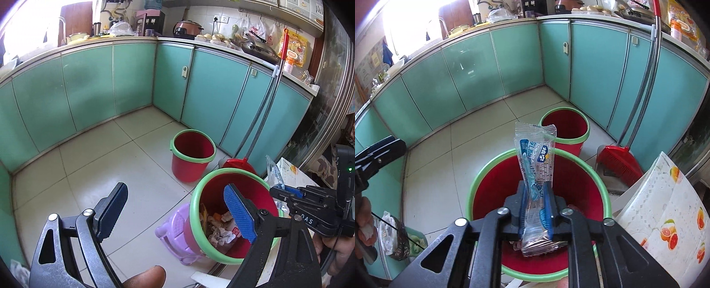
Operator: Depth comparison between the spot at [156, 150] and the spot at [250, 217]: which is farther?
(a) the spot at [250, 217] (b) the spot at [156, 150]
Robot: (b) the spot at [156, 150]
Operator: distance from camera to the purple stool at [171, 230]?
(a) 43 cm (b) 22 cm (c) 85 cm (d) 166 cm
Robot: (a) 43 cm
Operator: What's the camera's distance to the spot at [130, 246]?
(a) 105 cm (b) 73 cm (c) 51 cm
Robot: (c) 51 cm
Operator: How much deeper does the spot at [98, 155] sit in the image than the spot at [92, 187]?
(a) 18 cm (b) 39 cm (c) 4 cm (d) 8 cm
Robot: (a) 18 cm
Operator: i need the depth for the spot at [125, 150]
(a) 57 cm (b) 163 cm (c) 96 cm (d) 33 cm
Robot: (c) 96 cm
